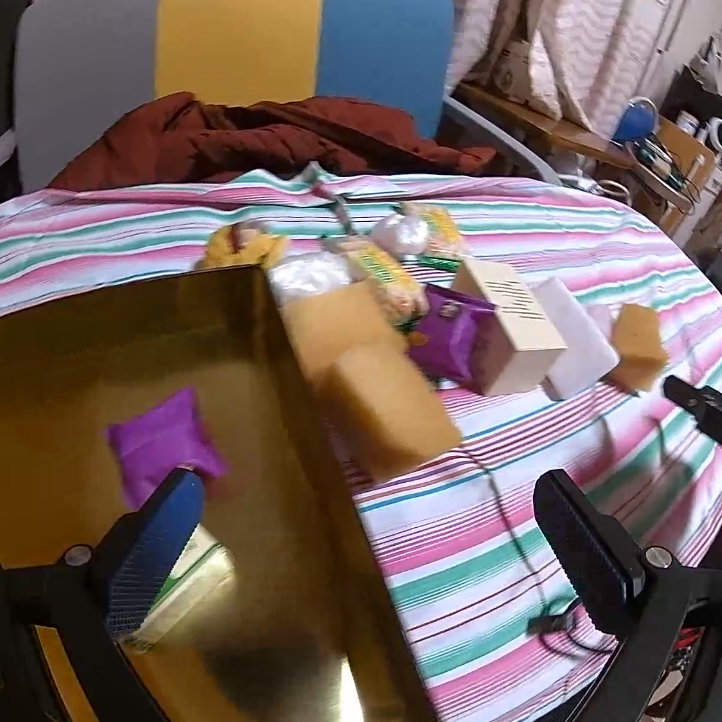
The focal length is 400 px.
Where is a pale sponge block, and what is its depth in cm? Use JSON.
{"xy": [393, 422], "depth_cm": 17.9}
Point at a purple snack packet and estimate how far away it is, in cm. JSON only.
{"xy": [168, 436], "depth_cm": 18.4}
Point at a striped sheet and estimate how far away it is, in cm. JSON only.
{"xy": [465, 596], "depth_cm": 18.0}
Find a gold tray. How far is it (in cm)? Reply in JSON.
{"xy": [33, 427], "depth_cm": 18.8}
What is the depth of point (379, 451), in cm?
18.4
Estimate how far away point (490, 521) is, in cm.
21.0
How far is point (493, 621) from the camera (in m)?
0.172
